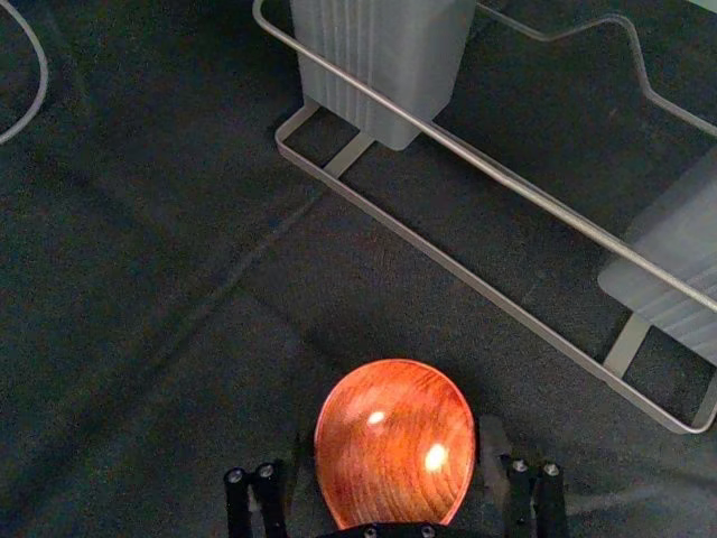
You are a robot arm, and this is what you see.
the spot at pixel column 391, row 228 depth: 222 mm
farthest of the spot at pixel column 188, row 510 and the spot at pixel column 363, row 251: the spot at pixel column 363, row 251
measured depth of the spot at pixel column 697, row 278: 133 mm
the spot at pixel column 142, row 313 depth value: 205 mm
